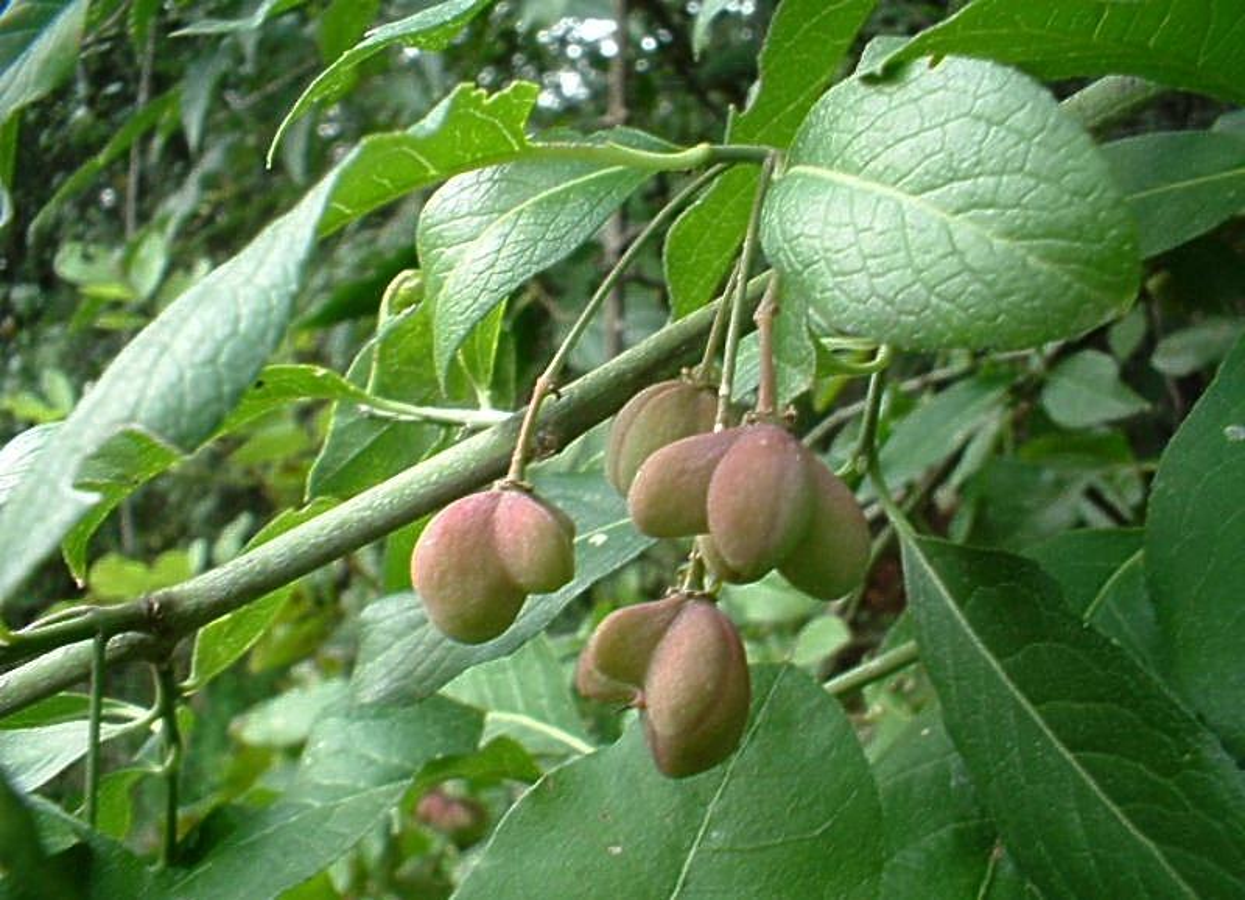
The stem @ 587,318 is at a depth of 0.215 m.
The estimated depth of the leaf @ 702,818 from the camera is 0.213 m.
The fruit cluster @ 666,499 is at a depth of 0.188 m.
In the real scene, the fruit cluster @ 666,499 and the stem @ 587,318 are separated by 0.032 m, point to point.
The estimated depth of the point at 1200,632 from the camera is 0.215 m.
The vector from the leaf @ 702,818 to the pendulous fruit @ 696,692 has a length of 0.028 m.
The camera is separated from the point at 1191,682 by 0.216 m.
Measured from the camera, the point at 536,209 is 0.207 m away.
